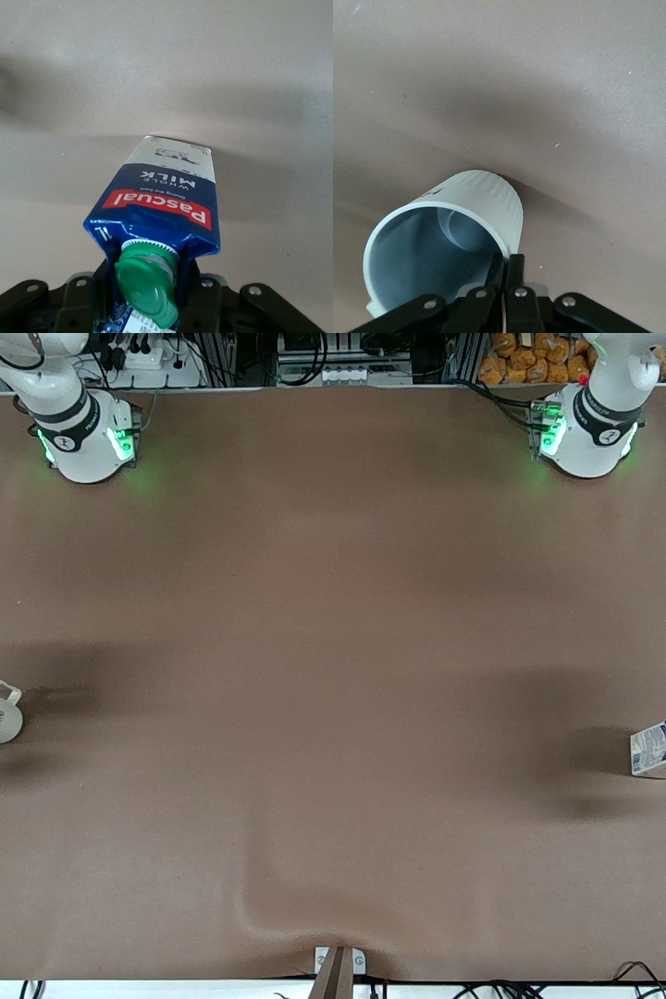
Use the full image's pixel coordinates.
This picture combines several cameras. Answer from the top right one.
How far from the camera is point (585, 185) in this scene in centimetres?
23.8

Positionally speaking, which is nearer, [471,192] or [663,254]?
[471,192]

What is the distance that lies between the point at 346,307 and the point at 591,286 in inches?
10.06

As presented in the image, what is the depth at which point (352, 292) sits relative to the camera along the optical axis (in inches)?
12.43

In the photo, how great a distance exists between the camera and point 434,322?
108mm

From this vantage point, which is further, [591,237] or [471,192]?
[591,237]

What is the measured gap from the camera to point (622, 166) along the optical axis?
0.228 meters

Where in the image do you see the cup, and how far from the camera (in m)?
(458, 221), 0.249 m

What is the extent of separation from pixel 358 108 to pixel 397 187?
7.7cm

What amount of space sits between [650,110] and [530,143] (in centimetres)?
9.8

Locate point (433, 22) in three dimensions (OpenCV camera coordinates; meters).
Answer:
(-0.052, -0.115, 0.234)

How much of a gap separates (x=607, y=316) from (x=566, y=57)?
0.183m

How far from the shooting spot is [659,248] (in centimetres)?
23.6

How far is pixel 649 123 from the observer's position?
21.6cm

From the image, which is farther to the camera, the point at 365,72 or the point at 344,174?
the point at 344,174

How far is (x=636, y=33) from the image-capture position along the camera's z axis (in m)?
0.203

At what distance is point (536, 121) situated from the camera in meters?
0.234

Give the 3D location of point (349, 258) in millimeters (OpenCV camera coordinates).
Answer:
(-149, 92, 306)
